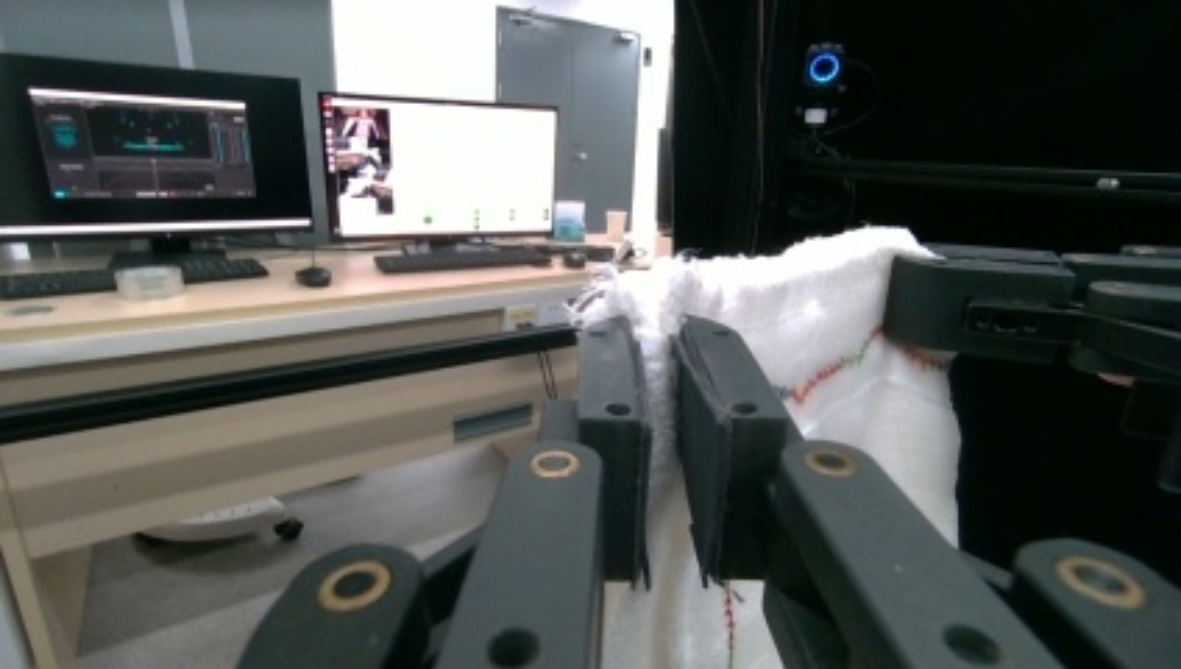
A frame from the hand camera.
The true length of the monitor near x=435, y=163, not its pixel size, is 23.6 inches.
The true width of the monitor near x=435, y=163 is 13.8 inches.
Of the two, the towel and the monitor near x=435, y=163, the farther is the monitor.
